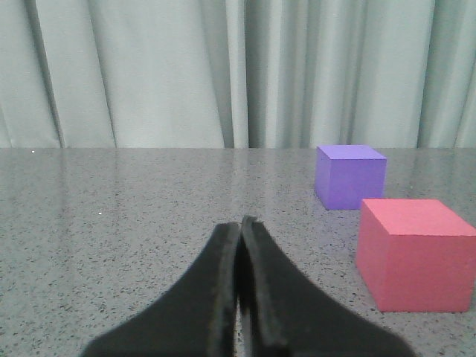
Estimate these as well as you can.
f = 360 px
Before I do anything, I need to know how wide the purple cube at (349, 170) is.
The purple cube at (349, 170) is approximately 8.1 centimetres in width.
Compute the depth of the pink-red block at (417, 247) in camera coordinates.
The range from the camera to the pink-red block at (417, 247) is 23.7 centimetres.
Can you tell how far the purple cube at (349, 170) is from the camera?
The scene depth at the purple cube at (349, 170) is 39.7 centimetres.
